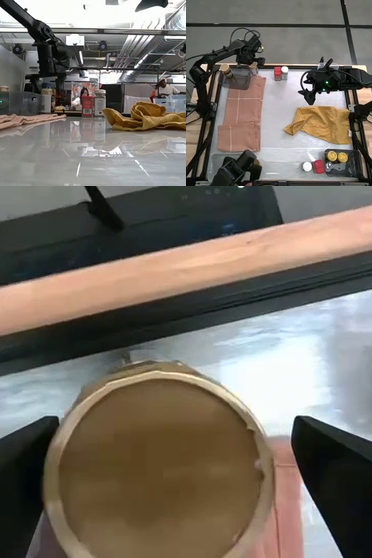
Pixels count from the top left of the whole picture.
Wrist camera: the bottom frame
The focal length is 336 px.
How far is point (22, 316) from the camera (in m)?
0.18
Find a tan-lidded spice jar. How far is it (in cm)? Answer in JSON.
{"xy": [157, 459], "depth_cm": 8.4}
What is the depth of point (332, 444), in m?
0.09
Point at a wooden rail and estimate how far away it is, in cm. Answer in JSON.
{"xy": [127, 280], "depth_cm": 17.7}
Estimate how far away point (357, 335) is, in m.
0.19
